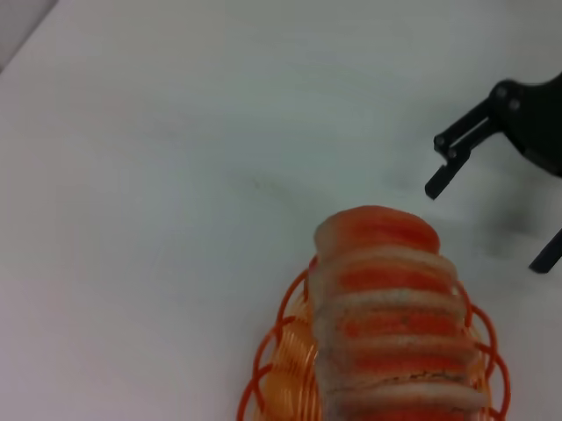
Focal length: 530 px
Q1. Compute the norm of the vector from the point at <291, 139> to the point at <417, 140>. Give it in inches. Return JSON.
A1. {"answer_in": 3.7}

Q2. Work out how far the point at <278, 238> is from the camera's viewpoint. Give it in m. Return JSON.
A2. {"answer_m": 0.354}

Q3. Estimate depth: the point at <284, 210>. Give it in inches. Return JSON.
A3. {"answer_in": 14.4}

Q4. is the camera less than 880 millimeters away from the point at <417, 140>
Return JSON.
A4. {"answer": true}

